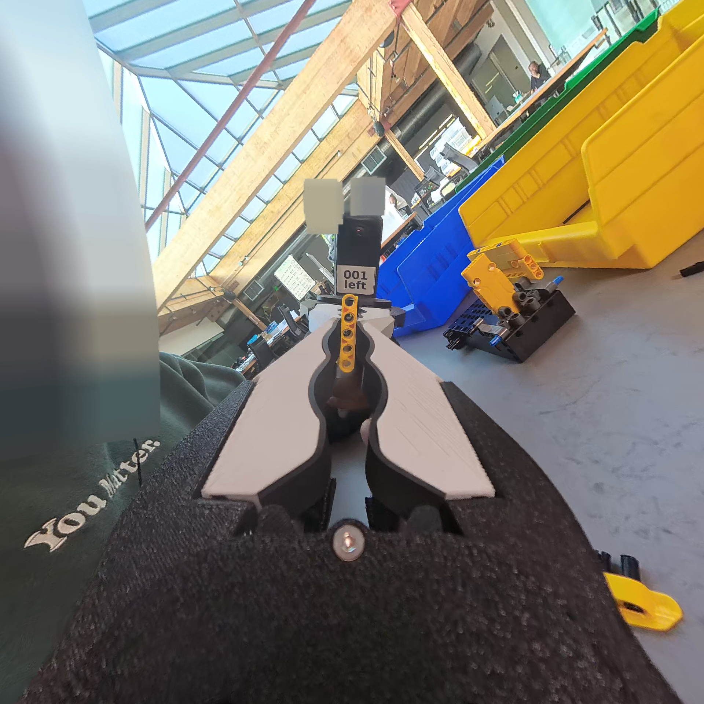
Checking the bench @ (571, 400) against the spot at pixel (195, 16), the one with less depth is the bench @ (571, 400).
Measured from the camera, the spot at pixel (351, 509) is 9.9 inches away.
The spot at pixel (174, 394) lies at roughly 13.9 inches from the camera.
The actual distance between the bench @ (571, 400) and the spot at pixel (562, 77) is close to 133.9 inches.
